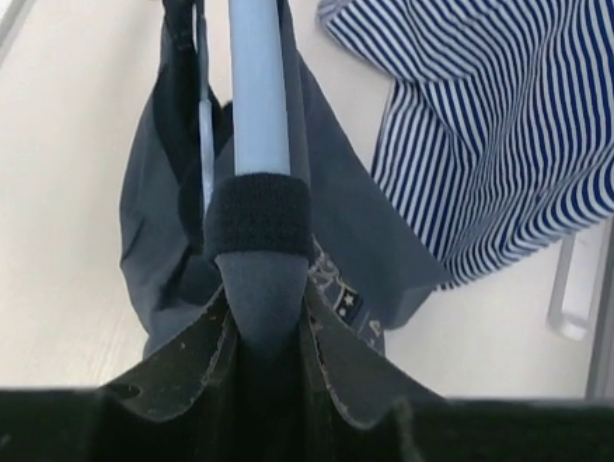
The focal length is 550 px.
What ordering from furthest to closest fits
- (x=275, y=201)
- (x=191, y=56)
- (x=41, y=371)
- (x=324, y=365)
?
(x=41, y=371), (x=191, y=56), (x=275, y=201), (x=324, y=365)

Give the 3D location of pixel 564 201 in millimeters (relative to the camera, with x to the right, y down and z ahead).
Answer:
(178, -21, 386)

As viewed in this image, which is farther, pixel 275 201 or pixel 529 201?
pixel 529 201

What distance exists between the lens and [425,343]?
0.545 m

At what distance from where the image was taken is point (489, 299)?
1.855ft

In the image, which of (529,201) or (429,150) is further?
(429,150)

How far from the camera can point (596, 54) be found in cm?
37.5

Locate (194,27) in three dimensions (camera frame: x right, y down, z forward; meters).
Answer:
(-0.040, -0.073, 0.192)

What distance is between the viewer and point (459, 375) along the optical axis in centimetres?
54.5

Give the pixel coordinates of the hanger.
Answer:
[254,33]

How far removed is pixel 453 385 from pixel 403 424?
0.540 m

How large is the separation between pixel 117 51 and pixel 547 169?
42.6 cm

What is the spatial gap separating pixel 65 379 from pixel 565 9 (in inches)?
20.04

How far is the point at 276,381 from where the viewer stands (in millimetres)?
104

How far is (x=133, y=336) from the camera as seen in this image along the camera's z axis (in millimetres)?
501

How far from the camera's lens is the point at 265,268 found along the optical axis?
0.104 metres

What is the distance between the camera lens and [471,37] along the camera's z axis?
1.654 feet

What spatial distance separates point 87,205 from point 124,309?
4.16 inches
